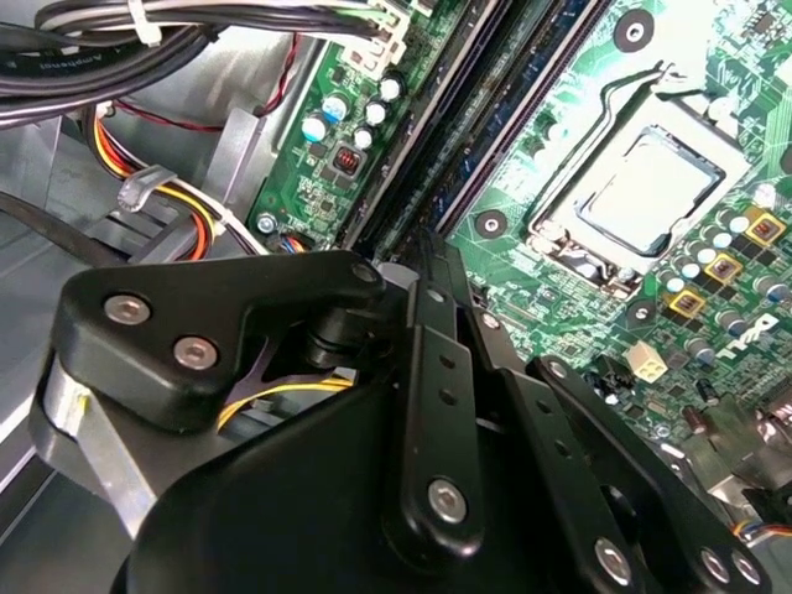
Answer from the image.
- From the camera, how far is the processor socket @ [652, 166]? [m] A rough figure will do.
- 0.16 m.
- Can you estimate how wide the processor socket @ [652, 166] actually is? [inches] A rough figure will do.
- 3 in.
